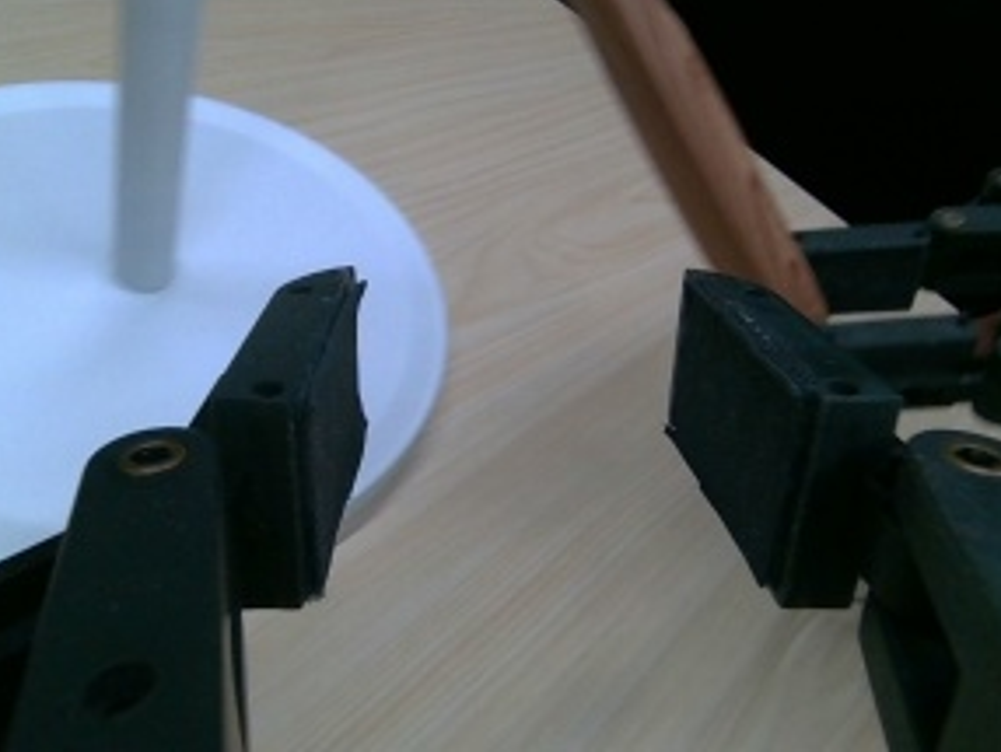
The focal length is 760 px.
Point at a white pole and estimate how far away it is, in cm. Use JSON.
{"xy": [155, 148], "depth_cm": 20.9}
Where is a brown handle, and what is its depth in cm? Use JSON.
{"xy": [750, 222], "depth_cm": 15.3}
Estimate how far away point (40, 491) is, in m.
0.190
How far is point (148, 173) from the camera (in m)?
0.215
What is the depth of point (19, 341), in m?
0.215
